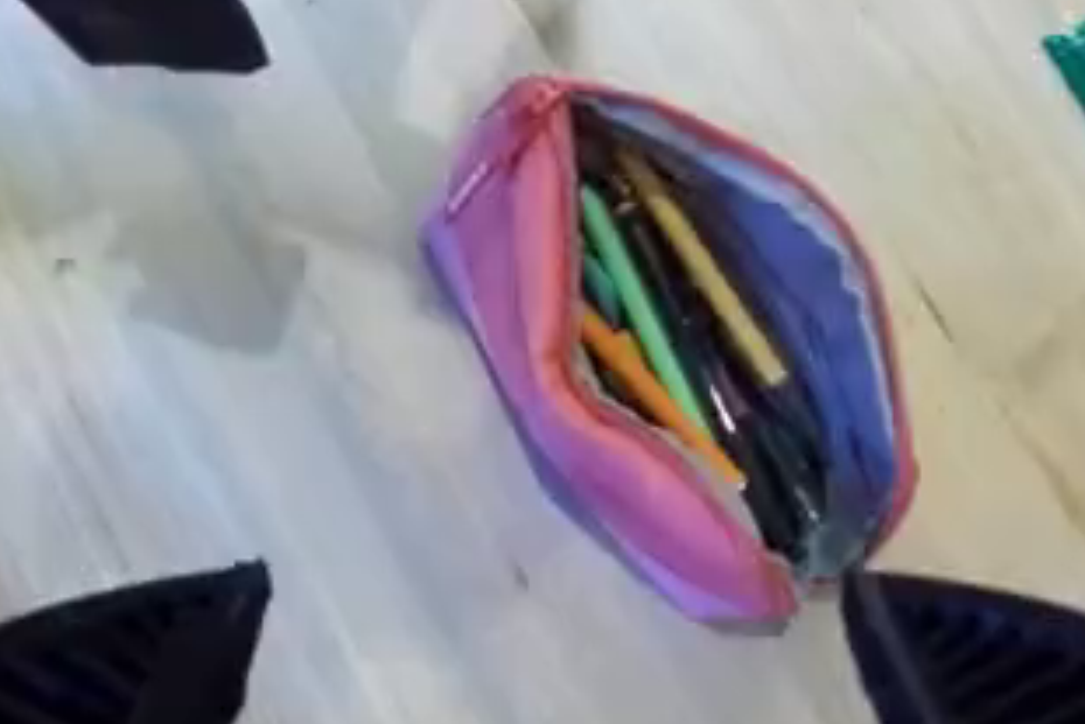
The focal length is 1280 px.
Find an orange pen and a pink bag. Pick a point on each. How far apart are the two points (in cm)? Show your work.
Orange pen: pixel (610, 344), depth ~ 47.6 cm
Pink bag: pixel (502, 236), depth ~ 45.9 cm
Difference across the image ~ 5.4 cm
Depth difference = 47.6 - 45.9 = 1.7 cm
Total distance = sqrt(difference across the image**2 + depth difference**2) = sqrt(5.4**2 + 1.7**2) = 5.7 cm
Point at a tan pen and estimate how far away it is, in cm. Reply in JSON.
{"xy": [705, 271], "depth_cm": 48.1}
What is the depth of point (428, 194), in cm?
53.1
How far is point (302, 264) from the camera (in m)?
0.515
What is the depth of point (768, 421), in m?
0.475
